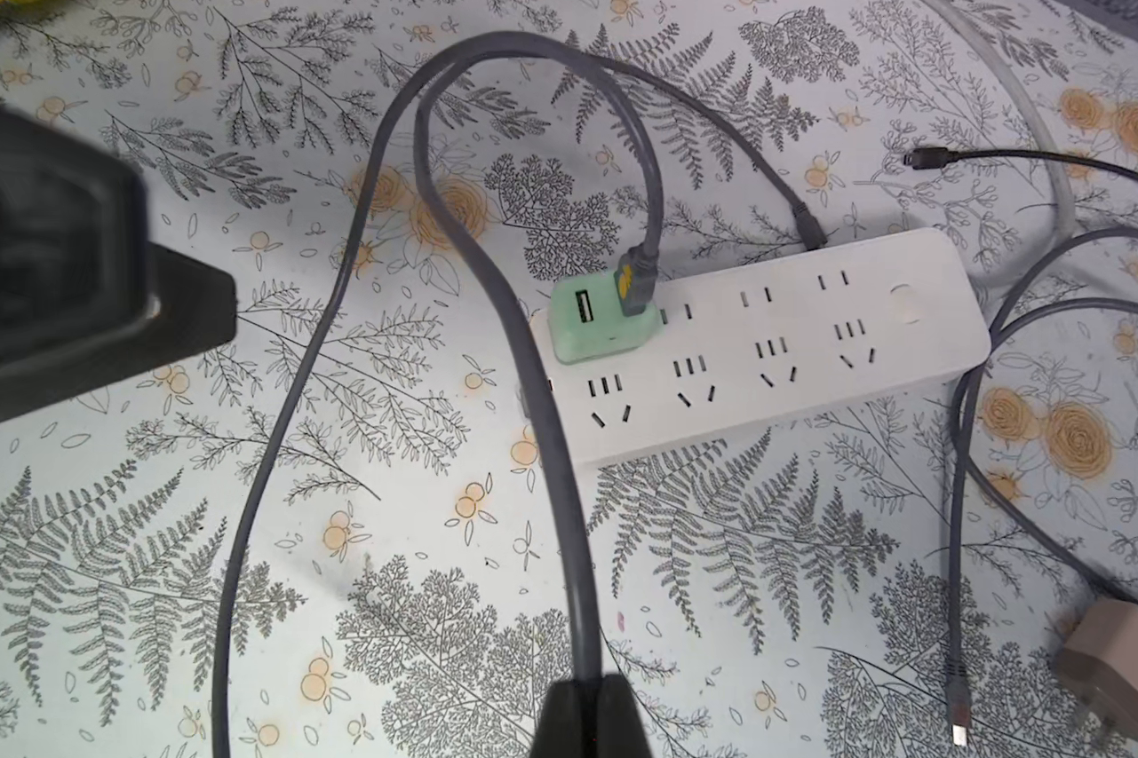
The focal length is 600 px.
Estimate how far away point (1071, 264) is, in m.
0.35
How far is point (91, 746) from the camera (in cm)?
25.2
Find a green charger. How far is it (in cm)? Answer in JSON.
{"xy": [592, 329], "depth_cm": 25.1}
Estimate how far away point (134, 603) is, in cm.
26.7
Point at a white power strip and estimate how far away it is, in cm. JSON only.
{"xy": [806, 333], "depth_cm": 29.5}
